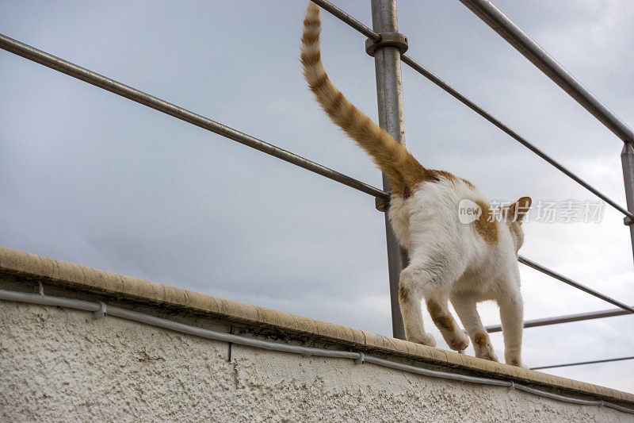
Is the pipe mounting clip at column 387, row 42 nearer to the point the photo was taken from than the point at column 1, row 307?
No

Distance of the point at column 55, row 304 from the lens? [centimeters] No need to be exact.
101 centimeters

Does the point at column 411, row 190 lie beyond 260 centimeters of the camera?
No

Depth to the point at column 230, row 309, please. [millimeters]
1096 millimeters

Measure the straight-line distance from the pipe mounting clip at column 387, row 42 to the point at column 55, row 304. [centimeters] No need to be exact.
80 centimeters

